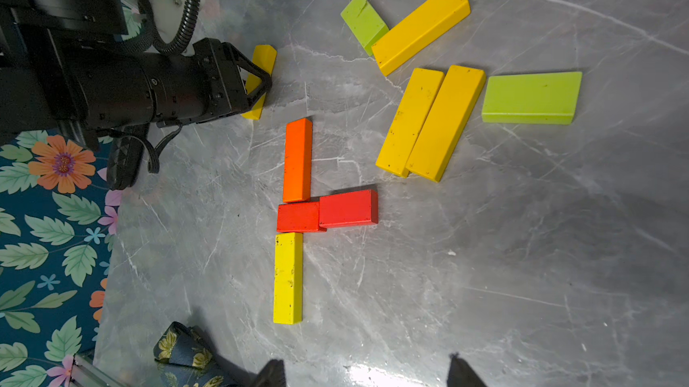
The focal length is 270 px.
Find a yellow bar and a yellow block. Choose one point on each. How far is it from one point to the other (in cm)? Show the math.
Yellow bar: pixel (424, 82), depth ~ 24.1 cm
Yellow block: pixel (457, 96), depth ~ 22.4 cm
Gap in the image plane ~ 2.9 cm
Depth gap = 24.1 - 22.4 = 1.7 cm
Straight-line distance = sqrt(gap in the image plane**2 + depth gap**2) = sqrt(2.9**2 + 1.7**2) = 3.4 cm
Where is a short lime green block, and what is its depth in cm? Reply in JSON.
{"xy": [524, 99], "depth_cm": 20.2}
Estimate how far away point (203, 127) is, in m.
0.43
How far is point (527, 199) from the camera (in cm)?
20.2
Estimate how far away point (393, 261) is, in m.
0.25
